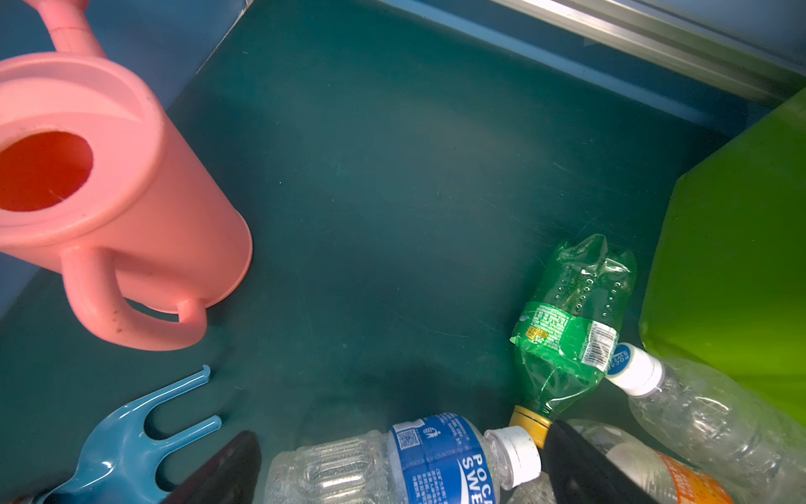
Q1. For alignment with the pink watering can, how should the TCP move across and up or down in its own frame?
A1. left by 11.6 centimetres; up by 5.9 centimetres

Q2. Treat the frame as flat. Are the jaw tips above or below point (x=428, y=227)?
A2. below

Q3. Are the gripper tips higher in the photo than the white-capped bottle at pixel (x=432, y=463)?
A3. yes

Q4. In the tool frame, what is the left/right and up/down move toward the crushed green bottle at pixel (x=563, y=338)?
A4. right by 12.8 centimetres; down by 4.5 centimetres

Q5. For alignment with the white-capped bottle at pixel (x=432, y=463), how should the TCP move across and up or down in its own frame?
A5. right by 2.1 centimetres; down by 6.6 centimetres

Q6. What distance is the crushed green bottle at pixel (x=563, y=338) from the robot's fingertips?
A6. about 17.2 centimetres

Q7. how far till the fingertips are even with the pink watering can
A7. about 5.7 centimetres

